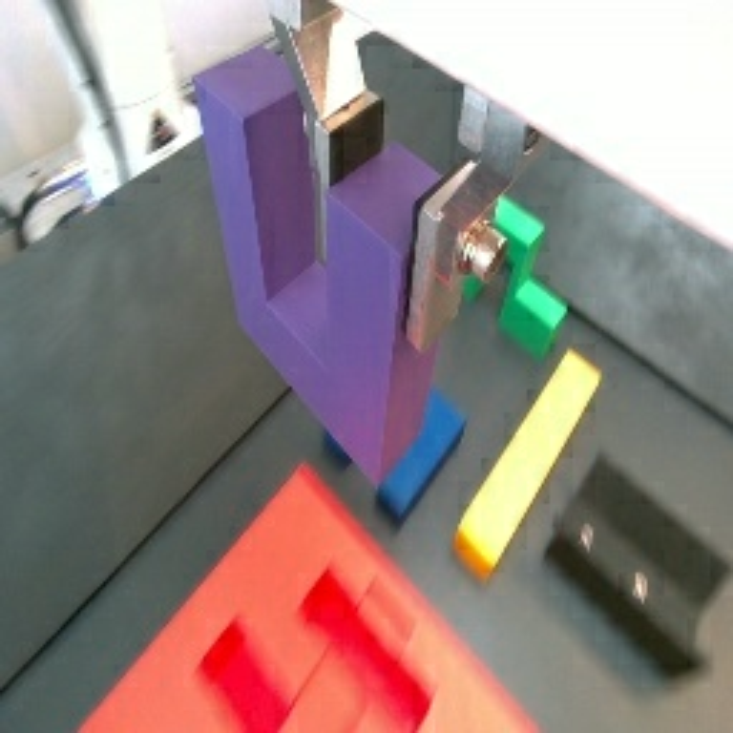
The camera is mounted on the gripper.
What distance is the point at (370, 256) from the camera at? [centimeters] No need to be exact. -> 14 centimeters
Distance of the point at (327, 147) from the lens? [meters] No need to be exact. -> 0.13 meters
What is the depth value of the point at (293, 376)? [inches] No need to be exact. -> 9 inches
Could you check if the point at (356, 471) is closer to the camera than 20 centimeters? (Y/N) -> N
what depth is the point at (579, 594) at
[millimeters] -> 391 millimeters
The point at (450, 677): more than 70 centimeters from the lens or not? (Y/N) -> N
